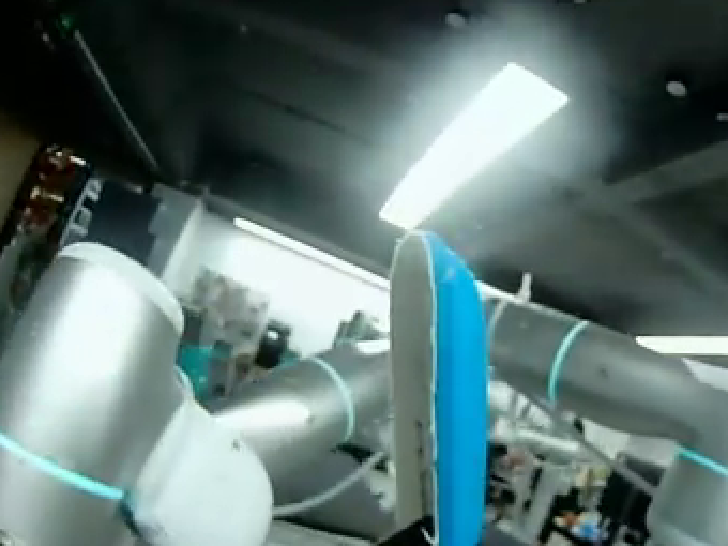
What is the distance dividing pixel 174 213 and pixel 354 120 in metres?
2.574

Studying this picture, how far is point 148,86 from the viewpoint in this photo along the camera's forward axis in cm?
361.4

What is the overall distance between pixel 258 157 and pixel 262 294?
4.583ft

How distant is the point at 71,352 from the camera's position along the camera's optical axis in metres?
0.194

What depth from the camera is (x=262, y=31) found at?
2.659 meters

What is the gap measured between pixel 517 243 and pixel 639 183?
1.503 meters

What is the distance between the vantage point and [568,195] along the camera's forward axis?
2.818 meters

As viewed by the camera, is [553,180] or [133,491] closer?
[133,491]

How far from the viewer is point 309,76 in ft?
9.651

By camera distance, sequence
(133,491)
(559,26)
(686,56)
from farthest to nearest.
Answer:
(559,26), (686,56), (133,491)

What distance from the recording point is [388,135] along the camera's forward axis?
10.610 feet

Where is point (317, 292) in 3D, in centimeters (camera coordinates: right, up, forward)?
(-48.5, -19.4, 477.9)

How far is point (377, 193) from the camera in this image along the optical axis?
400.8 cm

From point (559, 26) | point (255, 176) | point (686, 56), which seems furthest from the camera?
point (255, 176)

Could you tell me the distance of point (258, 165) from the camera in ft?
14.457

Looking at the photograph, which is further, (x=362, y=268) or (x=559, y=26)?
(x=362, y=268)

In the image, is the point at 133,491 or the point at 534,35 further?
the point at 534,35

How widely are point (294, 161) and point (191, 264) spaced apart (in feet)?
5.359

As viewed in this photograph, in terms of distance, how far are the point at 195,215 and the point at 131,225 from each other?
7.607 ft

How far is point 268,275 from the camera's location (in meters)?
4.777

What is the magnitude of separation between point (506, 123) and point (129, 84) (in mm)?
3494

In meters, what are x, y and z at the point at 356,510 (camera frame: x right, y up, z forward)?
(-0.052, -0.843, 1.472)

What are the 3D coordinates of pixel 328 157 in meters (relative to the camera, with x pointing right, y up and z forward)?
(-0.322, 0.990, 3.792)
